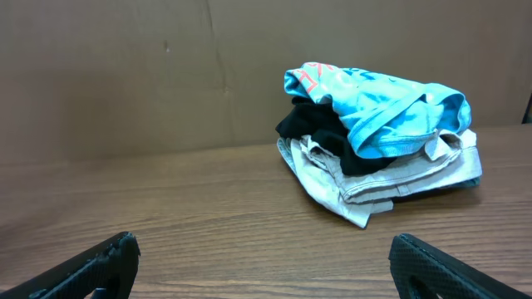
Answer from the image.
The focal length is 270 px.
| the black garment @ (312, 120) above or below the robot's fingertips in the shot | above |
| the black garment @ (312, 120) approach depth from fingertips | 0.339 meters |
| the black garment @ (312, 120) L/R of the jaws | right |
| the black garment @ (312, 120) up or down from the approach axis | down |
